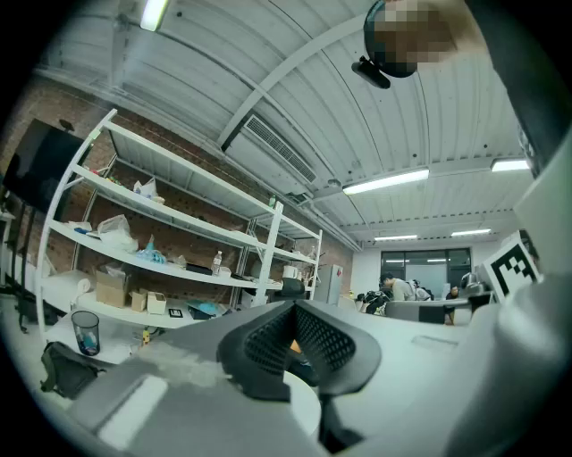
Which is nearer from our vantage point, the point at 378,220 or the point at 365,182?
the point at 365,182

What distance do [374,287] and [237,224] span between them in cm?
484.2

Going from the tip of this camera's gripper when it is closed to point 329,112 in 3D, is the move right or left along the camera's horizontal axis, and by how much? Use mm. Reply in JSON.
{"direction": "right", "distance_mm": 429}

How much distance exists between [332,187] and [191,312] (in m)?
2.627

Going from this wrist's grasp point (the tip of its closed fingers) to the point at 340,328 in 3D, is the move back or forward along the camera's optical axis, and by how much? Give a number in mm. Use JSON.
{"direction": "back", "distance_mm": 46}

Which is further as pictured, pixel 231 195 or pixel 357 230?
pixel 357 230

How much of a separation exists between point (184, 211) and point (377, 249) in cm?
561.9

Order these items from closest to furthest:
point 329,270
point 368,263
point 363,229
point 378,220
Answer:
point 329,270 → point 378,220 → point 363,229 → point 368,263

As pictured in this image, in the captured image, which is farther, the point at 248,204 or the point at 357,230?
the point at 357,230

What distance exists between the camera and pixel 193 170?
3.018 ft

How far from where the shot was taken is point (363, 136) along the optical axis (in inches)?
51.98

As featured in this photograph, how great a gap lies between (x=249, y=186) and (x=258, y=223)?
1.966ft

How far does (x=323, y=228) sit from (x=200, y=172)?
9.693ft

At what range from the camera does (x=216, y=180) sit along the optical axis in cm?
105.8

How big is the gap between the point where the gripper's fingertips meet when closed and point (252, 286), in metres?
1.290

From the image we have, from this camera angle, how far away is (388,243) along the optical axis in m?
4.337

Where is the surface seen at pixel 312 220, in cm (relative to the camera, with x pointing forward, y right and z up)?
(317.2, 54.0, 27.1)

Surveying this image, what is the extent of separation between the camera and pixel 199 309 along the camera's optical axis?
0.932m

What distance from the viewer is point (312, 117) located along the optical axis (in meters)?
1.268

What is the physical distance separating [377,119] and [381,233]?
343.0cm

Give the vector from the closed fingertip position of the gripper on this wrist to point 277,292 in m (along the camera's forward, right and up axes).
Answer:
(1.040, -0.118, -0.497)

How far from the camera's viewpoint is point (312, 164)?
77.91 inches

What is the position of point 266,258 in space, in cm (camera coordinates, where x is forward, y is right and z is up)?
(139.1, -24.1, -28.6)

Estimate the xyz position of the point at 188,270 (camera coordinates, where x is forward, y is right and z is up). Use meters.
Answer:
(0.862, -0.771, -0.301)

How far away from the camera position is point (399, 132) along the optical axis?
111.0cm

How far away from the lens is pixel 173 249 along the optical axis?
1230 millimetres

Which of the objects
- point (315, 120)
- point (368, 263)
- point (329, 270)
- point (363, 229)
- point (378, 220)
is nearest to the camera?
point (315, 120)
